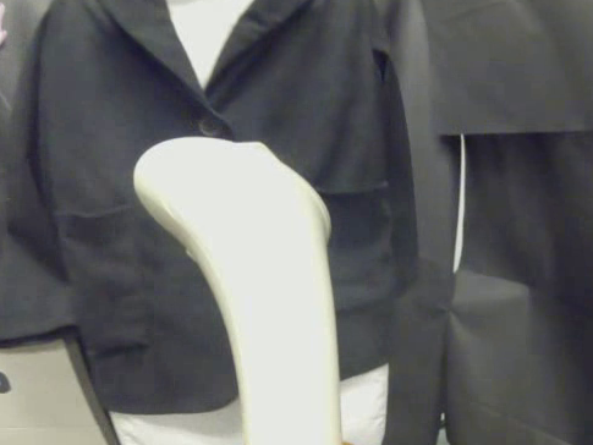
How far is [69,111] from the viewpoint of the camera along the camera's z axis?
13.76 inches

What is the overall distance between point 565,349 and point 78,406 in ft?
3.064

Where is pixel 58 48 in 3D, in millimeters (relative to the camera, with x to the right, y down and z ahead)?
(-269, -249, 347)

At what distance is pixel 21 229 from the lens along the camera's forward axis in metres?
0.388

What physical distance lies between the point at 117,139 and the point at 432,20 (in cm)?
91.6

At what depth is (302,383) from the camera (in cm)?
10.9

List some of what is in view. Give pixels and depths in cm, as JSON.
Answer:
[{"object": "garment steamer", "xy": [273, 335], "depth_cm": 11.6}, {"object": "black jacket", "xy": [133, 218], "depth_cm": 36.5}]

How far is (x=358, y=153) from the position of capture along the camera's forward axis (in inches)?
16.97

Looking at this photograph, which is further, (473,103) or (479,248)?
(479,248)

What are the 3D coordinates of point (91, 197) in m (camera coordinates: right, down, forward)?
(-0.203, -0.037, 0.355)

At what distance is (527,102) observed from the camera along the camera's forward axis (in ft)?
2.171

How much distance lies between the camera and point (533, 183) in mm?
760

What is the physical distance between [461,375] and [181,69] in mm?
1070

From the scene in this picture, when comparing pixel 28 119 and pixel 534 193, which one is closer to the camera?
pixel 28 119

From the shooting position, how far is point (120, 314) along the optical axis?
36.0cm

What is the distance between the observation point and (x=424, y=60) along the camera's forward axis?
957 mm

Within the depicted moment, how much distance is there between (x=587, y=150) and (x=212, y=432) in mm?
822
